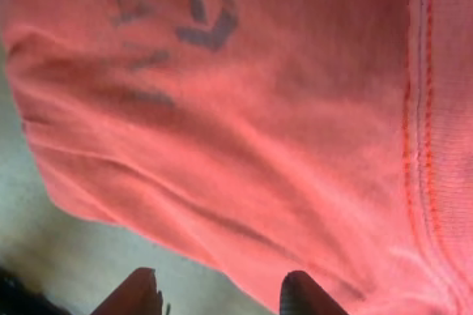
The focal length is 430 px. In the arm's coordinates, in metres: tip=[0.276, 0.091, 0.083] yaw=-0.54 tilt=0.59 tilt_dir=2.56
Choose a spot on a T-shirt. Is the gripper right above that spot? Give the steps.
T-shirt: at (255, 42)
Where the gripper would land: (345, 153)
Gap right in the picture ≈ -0.041 m
Gap up in the picture ≈ 0.037 m
Picture right, in the arm's axes = (cos(yaw), sin(yaw)) = (cos(-0.54), sin(-0.54)) = (0.858, -0.514)
Picture up, in the arm's axes = (-sin(yaw), cos(yaw)) = (0.514, 0.858)
Move = gap right · picture right + gap up · picture up = -0.041 · (0.858, -0.514) + 0.037 · (0.514, 0.858) = (-0.016, 0.053) m
Goal = tip + move = (0.276, 0.091) + (-0.016, 0.053) = (0.260, 0.144) m
Distance to move = √((-0.016)² + 0.053²) = 0.055 m
Lined up (within 0.02 m)? 0.055 ≥ 0.02, so no
